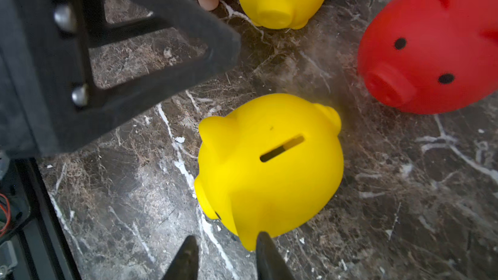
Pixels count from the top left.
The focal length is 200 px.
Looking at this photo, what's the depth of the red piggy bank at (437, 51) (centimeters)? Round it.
It's about 14 cm away.

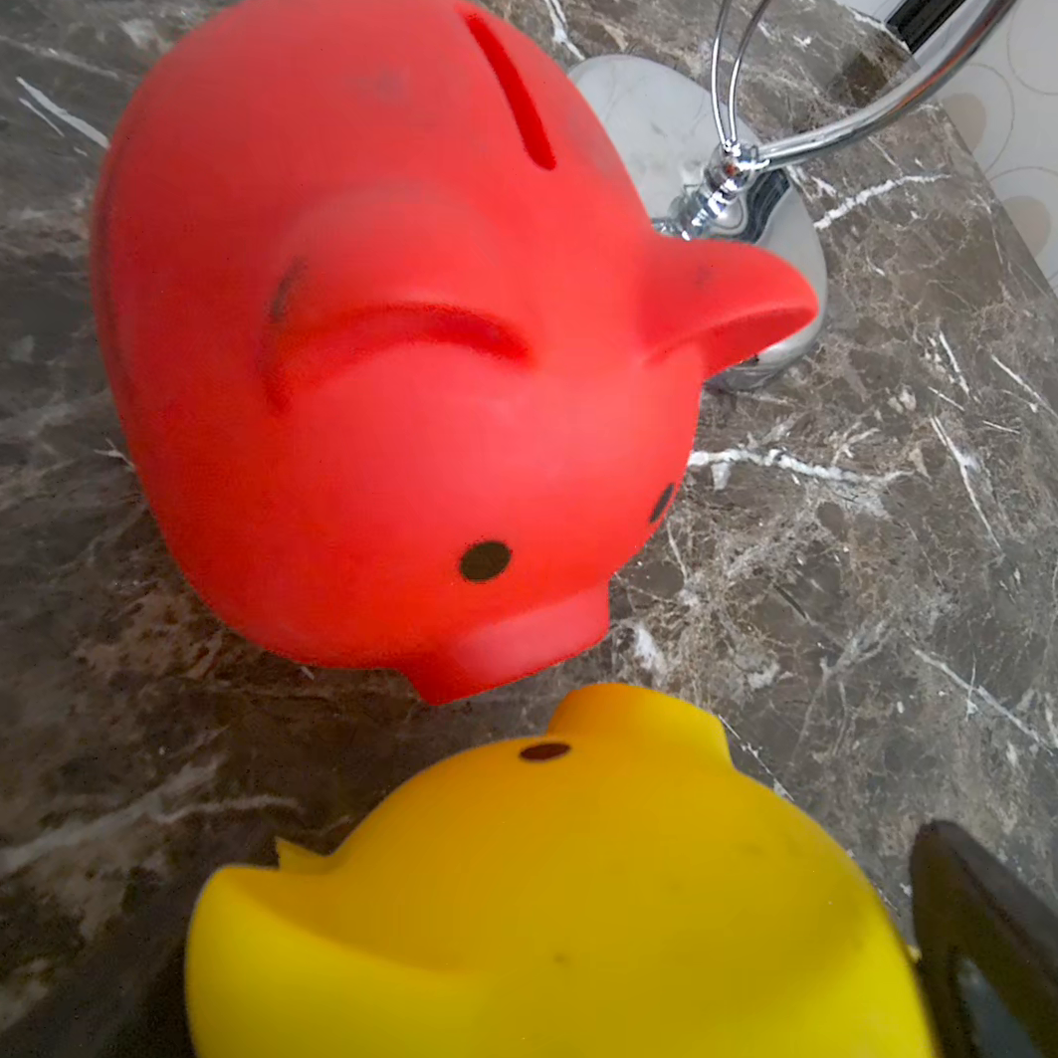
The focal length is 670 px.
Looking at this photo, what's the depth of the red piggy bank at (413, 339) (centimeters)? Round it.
It's about 8 cm away.

